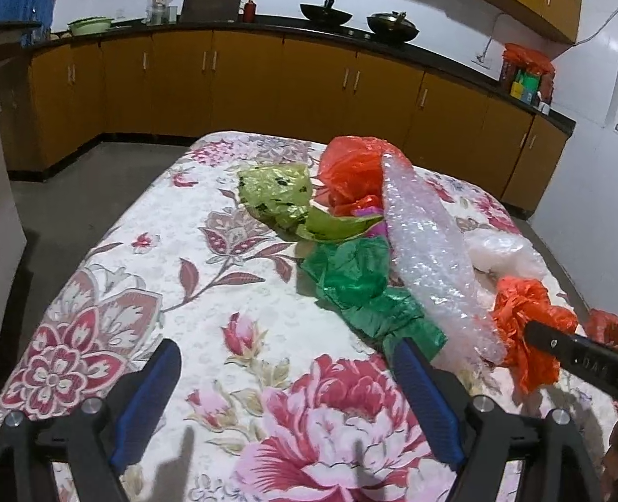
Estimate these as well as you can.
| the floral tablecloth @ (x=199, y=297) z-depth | 21.0 centimetres. |
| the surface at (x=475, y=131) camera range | 152.6 centimetres. |
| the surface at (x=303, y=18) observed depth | 161.4 centimetres. |
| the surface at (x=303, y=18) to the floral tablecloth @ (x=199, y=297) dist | 212.5 centimetres. |
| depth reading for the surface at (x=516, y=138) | 150.4 centimetres. |
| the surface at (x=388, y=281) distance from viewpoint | 20.1 centimetres. |
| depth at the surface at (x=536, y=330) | 17.9 centimetres. |
